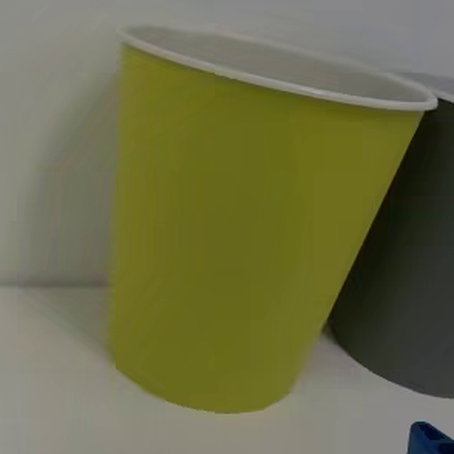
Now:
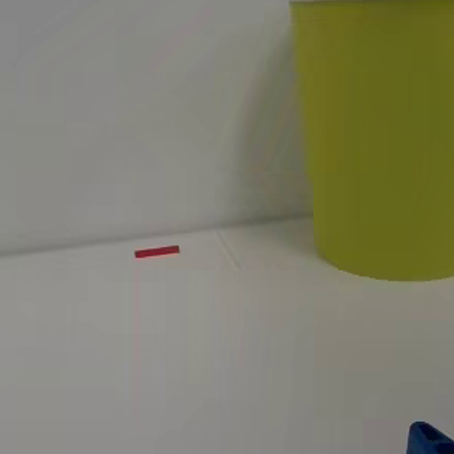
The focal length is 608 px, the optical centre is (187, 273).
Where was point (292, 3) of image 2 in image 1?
[127, 48]
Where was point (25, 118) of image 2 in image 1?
out of view
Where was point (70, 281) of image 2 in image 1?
out of view
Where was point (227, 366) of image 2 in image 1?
out of view
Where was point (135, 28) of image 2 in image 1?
out of view
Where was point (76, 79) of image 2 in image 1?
out of view
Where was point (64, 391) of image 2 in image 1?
out of view
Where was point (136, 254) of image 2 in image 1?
out of view
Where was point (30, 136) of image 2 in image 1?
out of view
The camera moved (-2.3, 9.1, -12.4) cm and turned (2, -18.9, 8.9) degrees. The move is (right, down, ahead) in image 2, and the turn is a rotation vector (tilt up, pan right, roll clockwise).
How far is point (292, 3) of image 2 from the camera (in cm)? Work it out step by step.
Match in image 1: (127, 48)
Lens distortion: small
Corrected for the turn = (127, 48) rotated by (-2, 18.9, -8.9) degrees = (296, 65)
Shift in y = 65 - 3 = 62 px
Pixels from centre = 65 - 273 = -208 px
Depth = (focal length × move down - pixels from centre × move ahead) / shift = (608 × 9.1 - (-208) × (-12.4)) / 62 = (5532.8 - 2579.2) / 62 = 2953.6 / 62 = 47.6 cm
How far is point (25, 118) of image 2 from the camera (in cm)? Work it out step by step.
Match in image 1: out of view, so can't triangulate
Depth ≈ 59.3 cm
